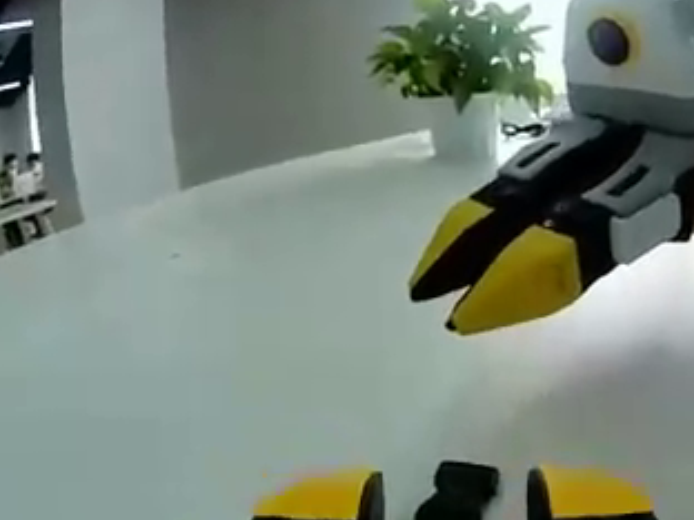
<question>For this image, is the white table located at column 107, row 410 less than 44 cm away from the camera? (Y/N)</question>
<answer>Y</answer>
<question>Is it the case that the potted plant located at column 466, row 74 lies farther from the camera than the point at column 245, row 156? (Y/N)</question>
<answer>N</answer>
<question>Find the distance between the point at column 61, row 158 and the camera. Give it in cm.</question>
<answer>Approx. 267.0 cm</answer>
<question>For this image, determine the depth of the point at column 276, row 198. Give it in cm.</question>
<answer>Approx. 66.0 cm</answer>
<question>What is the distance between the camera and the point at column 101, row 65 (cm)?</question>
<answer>Approx. 259.0 cm</answer>
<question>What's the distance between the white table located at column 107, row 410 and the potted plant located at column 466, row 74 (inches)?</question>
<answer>Approx. 33.5 in</answer>
